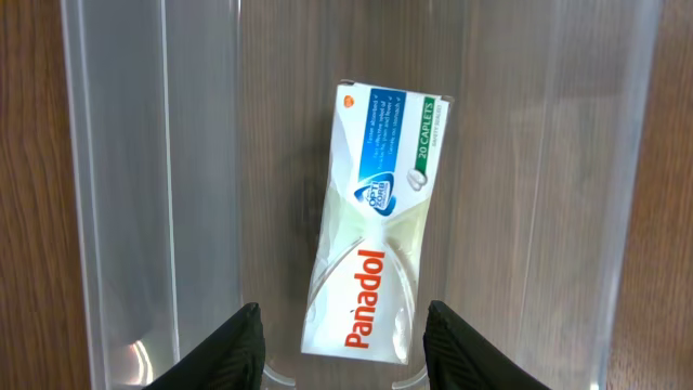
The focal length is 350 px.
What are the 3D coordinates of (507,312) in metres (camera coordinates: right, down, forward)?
(0.089, 0.065, 0.194)

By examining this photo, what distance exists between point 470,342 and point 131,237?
0.18 metres

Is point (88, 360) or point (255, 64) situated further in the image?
point (88, 360)

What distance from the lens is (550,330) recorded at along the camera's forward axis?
196 millimetres

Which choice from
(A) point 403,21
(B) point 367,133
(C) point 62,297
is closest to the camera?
(B) point 367,133

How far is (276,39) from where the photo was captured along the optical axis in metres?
0.17

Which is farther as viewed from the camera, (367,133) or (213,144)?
(213,144)

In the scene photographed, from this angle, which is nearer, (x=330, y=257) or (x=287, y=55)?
(x=330, y=257)

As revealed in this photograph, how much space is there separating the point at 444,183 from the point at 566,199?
0.07 metres

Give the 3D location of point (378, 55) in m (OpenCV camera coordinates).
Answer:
(0.015, -0.070, 0.175)

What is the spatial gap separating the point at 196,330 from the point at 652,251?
0.26 metres

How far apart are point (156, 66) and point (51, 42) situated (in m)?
0.05

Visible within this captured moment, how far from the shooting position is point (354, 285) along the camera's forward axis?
0.15 m

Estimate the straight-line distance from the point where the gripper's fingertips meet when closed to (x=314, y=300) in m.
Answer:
0.06

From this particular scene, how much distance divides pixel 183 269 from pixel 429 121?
5.88 inches

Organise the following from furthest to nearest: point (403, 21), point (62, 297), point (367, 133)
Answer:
point (62, 297), point (403, 21), point (367, 133)

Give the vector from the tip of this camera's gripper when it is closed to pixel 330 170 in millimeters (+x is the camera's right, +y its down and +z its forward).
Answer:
(-6, -44, 55)

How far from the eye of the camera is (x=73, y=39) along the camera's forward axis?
174mm

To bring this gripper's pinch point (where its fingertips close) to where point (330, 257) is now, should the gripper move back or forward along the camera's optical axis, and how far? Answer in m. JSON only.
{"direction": "forward", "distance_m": 0.058}

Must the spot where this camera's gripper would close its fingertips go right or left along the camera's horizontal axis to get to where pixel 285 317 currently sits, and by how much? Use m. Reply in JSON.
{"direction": "left", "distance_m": 0.034}

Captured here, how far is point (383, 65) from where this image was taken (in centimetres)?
17.5

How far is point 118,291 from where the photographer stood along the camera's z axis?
19.3cm

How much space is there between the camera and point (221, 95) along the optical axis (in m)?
0.18

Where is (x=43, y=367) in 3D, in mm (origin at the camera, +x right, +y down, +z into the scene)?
(-175, 99, 200)

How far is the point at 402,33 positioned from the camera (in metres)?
0.17

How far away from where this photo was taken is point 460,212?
0.611 ft

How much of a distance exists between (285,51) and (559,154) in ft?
0.49
